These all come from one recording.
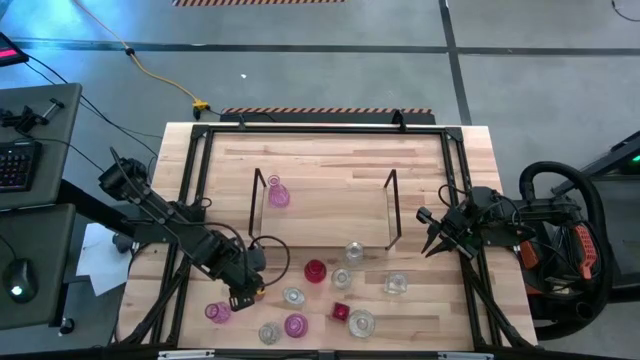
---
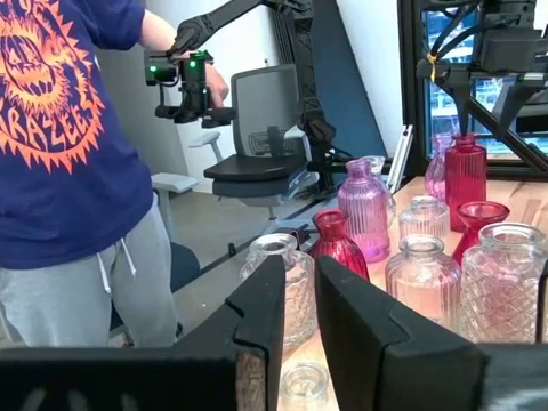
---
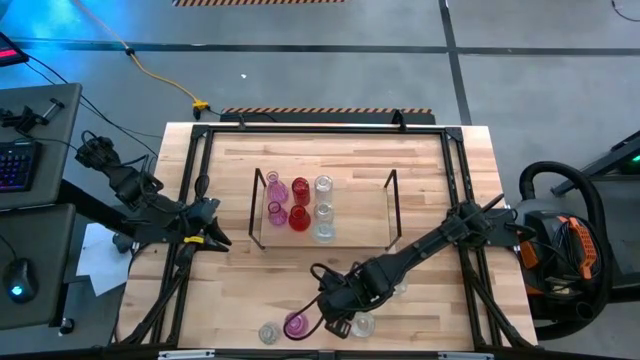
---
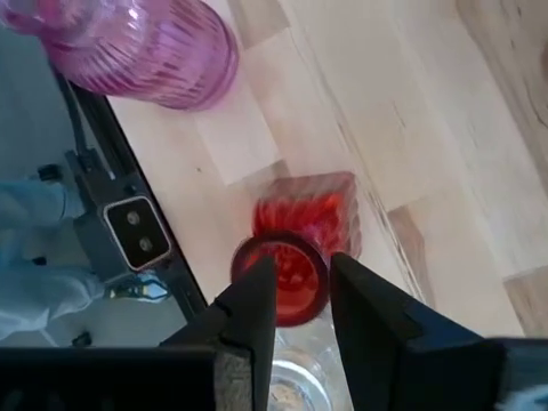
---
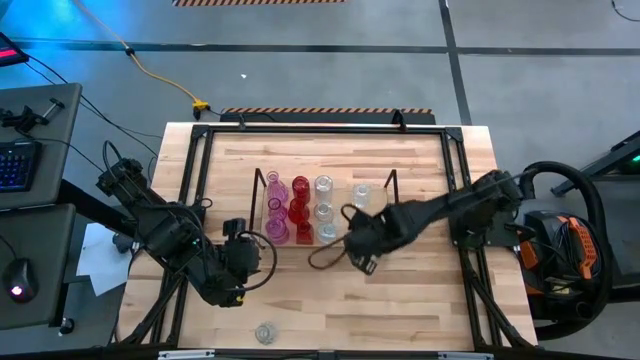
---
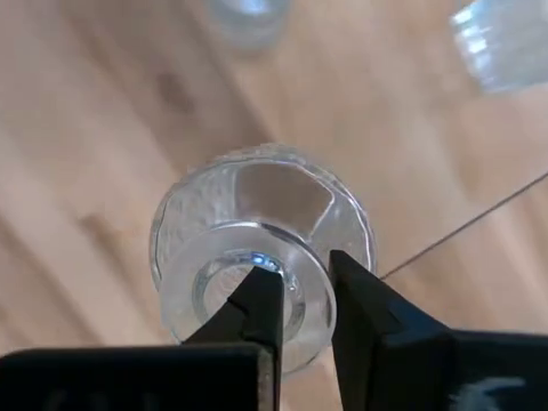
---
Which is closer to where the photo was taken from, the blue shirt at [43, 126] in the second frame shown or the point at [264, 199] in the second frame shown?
blue shirt at [43, 126] in the second frame shown

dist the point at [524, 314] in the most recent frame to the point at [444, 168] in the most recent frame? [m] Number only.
0.17

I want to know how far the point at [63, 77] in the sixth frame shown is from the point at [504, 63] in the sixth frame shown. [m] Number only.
0.29

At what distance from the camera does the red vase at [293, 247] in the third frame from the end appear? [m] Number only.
0.13

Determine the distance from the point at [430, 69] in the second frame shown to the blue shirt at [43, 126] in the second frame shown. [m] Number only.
0.56

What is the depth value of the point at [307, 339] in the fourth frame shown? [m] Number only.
0.17

